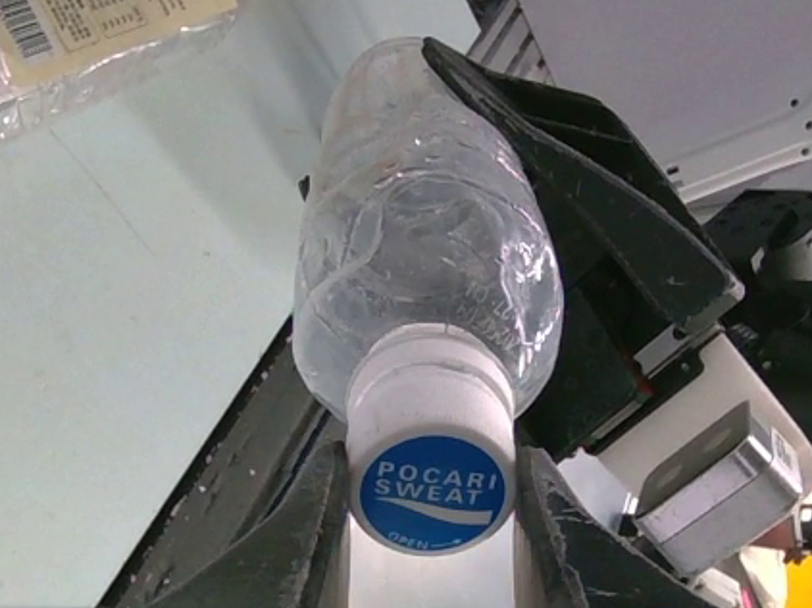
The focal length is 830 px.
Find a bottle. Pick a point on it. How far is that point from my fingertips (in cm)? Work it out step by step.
Where the fingertips would meet: at (440, 456), depth ≈ 14.9 cm
Bottle: at (428, 279), depth ≈ 17.5 cm
Ahead = object depth - fingertip depth = 17.5 - 14.9 = 2.6 cm
Right of the fingertips ≈ -0.3 cm
Down from the fingertips ≈ -3.4 cm
Distance = sqrt(ahead^2 + right^2 + down^2) = sqrt(2.6^2 + (-0.3)^2 + (-3.4)^2) = 4.3 cm
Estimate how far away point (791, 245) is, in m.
0.361
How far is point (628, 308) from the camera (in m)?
0.282
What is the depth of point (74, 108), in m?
0.434
